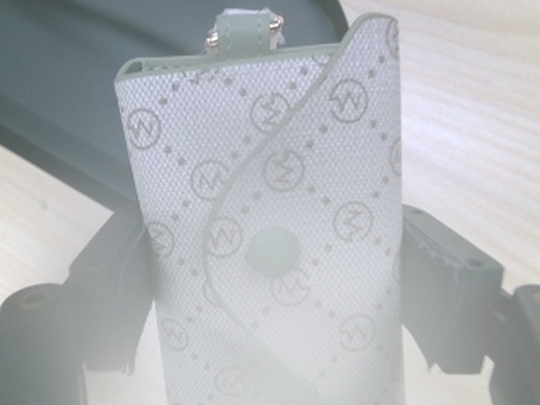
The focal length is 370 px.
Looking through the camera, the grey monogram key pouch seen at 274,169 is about 7.2 cm away.
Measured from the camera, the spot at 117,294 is 6.6 cm away.
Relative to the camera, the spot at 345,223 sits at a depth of 7.6 cm.
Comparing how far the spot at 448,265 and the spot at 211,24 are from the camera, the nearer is the spot at 448,265.
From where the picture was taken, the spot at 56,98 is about 21.2 cm away.
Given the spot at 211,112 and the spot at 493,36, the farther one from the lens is the spot at 493,36.
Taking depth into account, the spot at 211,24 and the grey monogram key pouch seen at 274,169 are 15.5 cm apart.
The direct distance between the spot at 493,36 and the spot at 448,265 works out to 16.1 cm.
